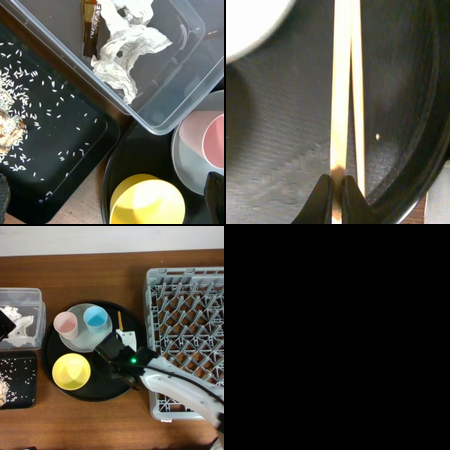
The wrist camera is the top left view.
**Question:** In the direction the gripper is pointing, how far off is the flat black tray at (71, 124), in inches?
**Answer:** Around 7.7 inches.

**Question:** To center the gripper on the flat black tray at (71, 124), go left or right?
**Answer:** Left.

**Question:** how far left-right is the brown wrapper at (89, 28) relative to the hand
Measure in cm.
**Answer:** 2.4 centimetres left.

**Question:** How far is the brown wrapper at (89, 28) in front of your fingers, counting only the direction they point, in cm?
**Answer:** Around 20.1 centimetres.

